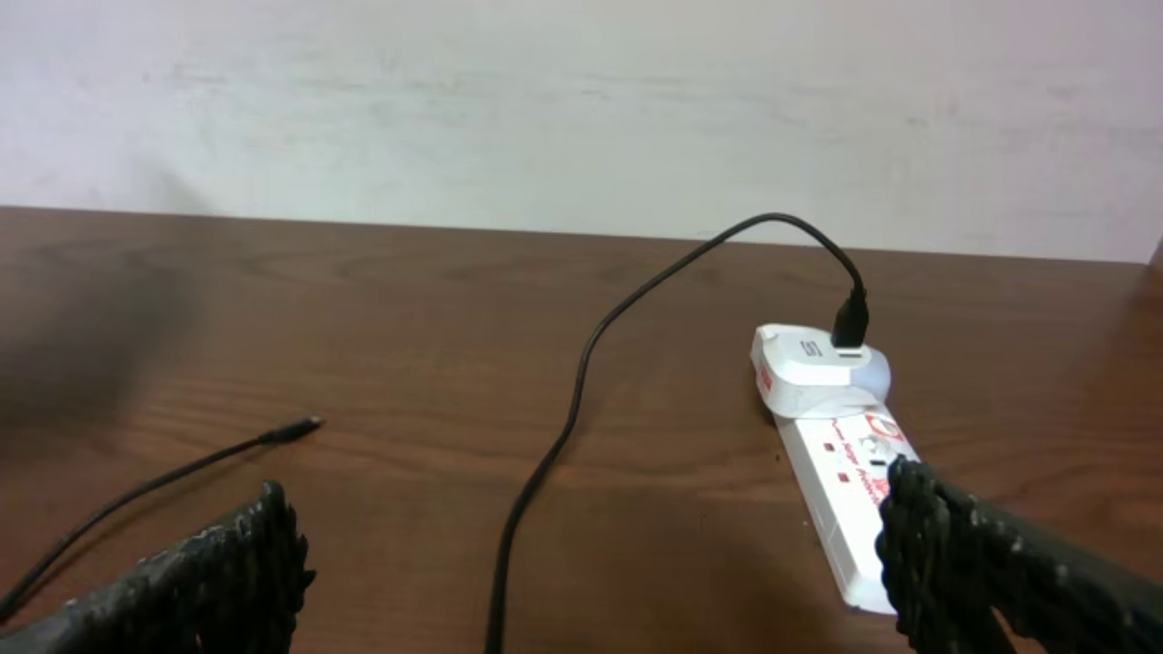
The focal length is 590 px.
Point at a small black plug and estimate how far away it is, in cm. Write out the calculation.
Position in the image: (849, 327)
Edge pixels: (845, 348), (859, 290)
Span in the image = sqrt((859 - 845)**2 + (348 - 290)**2) = 60 px
Real span ~ 3.4 cm
Distance from the camera = focal length * real span / span in the image = 590 * 3.4 / 60 = 33.4 cm
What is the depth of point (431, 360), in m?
0.420
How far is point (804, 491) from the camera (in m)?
0.316
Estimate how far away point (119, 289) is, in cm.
49.5
